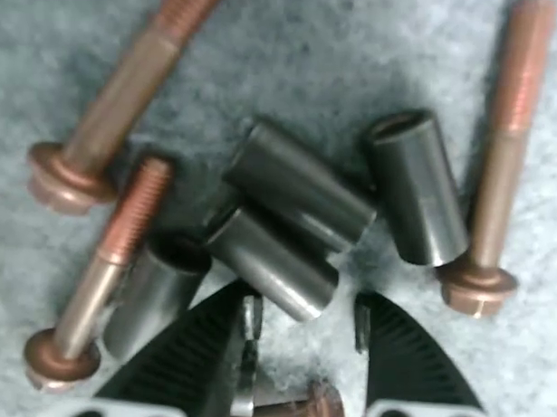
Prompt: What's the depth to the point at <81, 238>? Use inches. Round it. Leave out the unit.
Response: 5

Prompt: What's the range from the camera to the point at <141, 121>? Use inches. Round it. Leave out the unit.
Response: 5

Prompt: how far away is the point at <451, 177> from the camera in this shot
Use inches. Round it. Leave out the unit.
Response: 4

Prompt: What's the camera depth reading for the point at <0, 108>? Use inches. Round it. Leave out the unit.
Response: 5

